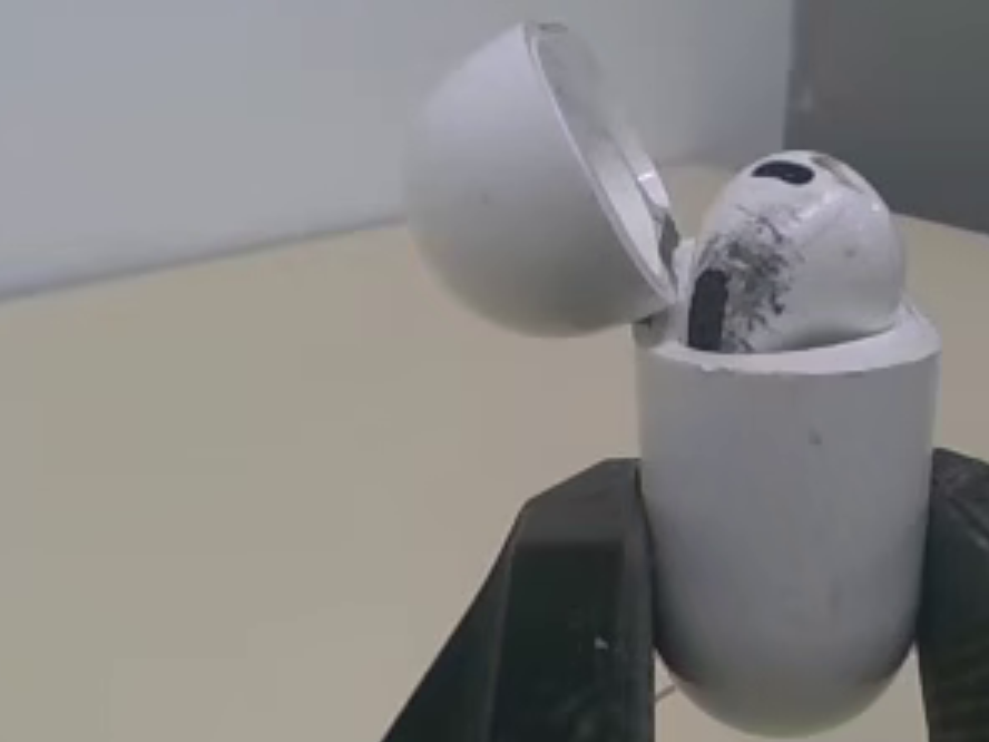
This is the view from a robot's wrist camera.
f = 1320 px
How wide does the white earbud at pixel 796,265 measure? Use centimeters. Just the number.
1.3

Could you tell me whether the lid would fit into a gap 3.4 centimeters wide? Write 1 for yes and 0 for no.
1

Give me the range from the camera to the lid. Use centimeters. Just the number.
7.8

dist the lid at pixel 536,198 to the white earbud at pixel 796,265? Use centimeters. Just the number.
1.6

